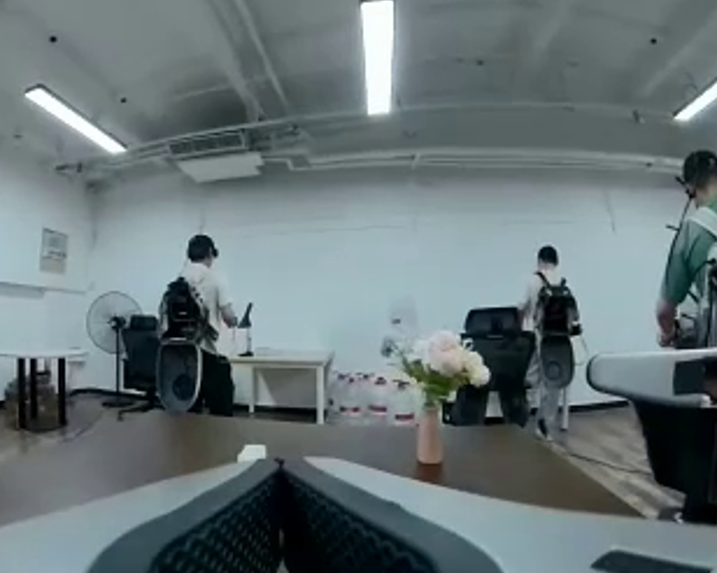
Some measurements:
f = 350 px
1. what is distance of point (303,173) to the camera
No need to be exact.
4.0 m
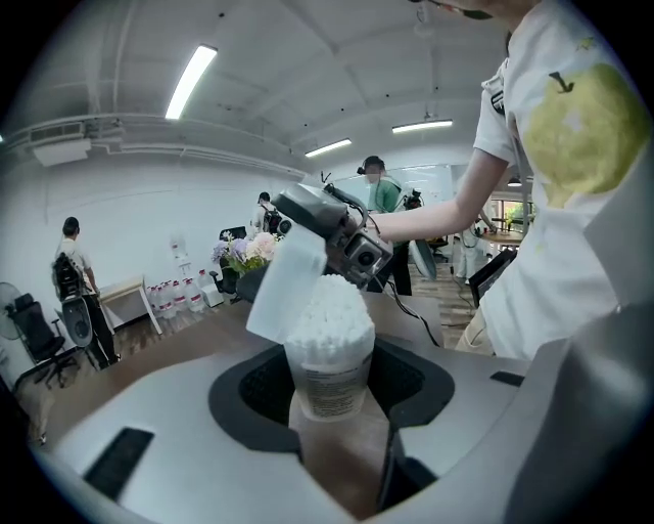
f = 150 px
2. what is distance of point (450,334) to the camera
No need to be exact.
1.2 m
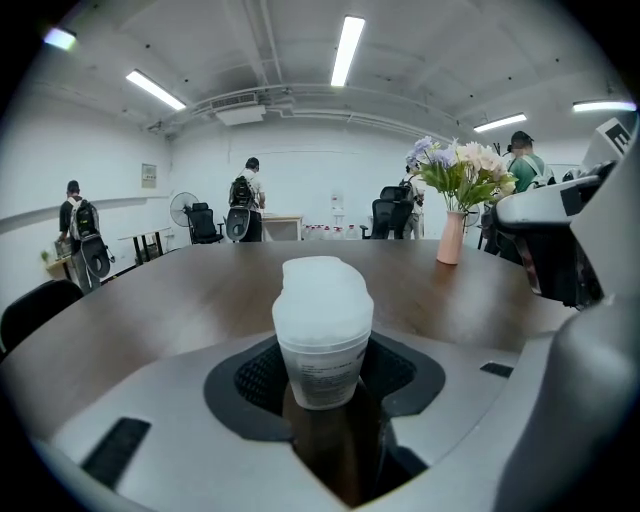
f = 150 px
3. what is distance of point (309,191) to the camera
No need to be exact.
3.0 m
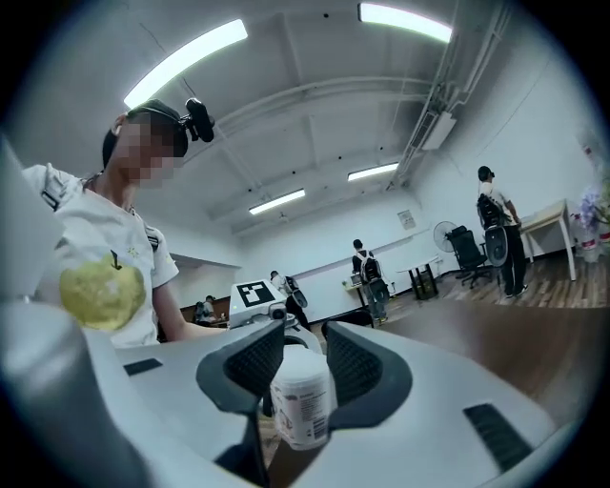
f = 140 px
4. what is distance of point (201,165) to the camera
No need to be exact.
2.0 m
